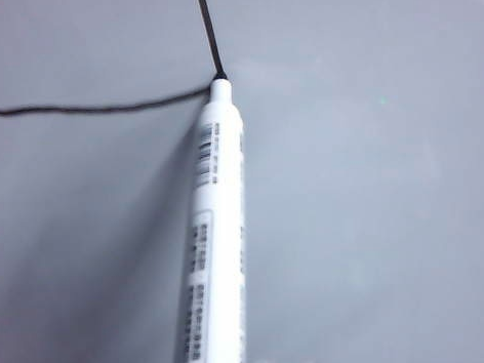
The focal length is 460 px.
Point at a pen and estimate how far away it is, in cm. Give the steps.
Position in the image: (213, 252)
Edge pixels: (185, 265), (244, 272)
Span in pixels = sqrt((244 - 185)^2 + (272 - 265)^2) = 59 px
Real span ≈ 1.4 cm
Distance = focal length * real span / span in pixels = 460 * 1.4 / 59 = 10.9 cm
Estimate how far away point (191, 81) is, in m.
0.156
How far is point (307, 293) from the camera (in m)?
0.204
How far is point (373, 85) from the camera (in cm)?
15.1
